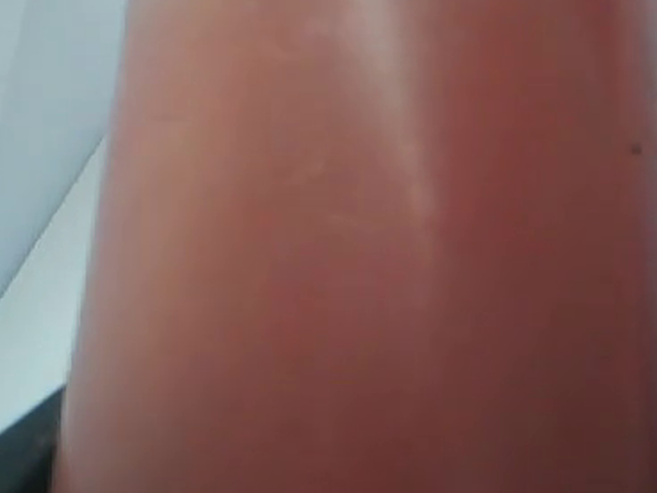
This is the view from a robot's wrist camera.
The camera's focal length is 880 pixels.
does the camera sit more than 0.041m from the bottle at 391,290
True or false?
true
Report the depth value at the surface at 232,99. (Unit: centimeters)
8.0cm
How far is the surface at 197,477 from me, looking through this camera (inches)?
3.0in
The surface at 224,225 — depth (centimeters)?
7.8cm
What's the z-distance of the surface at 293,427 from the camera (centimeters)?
7.3cm
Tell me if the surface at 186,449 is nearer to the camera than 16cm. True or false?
true
